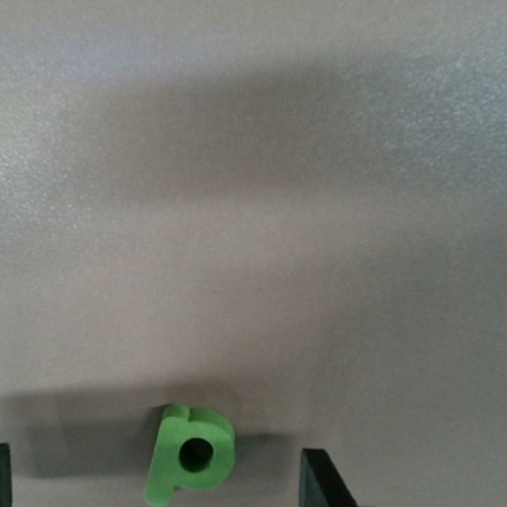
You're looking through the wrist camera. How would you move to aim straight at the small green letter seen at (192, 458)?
Right 12 millimeters and up 9 millimeters.
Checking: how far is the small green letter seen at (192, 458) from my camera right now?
153 millimeters.
